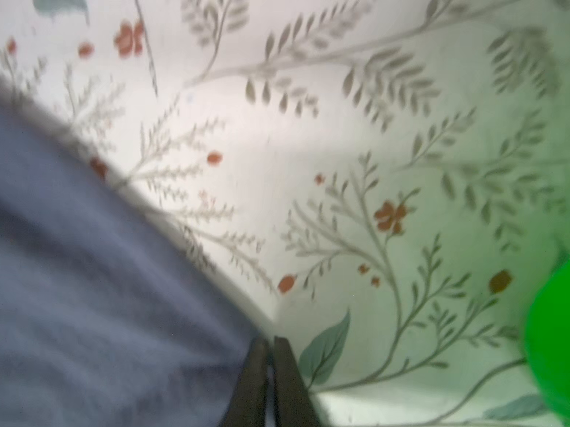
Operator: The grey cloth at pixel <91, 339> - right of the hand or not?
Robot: no
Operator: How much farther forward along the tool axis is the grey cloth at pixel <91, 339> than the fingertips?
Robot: 13 mm
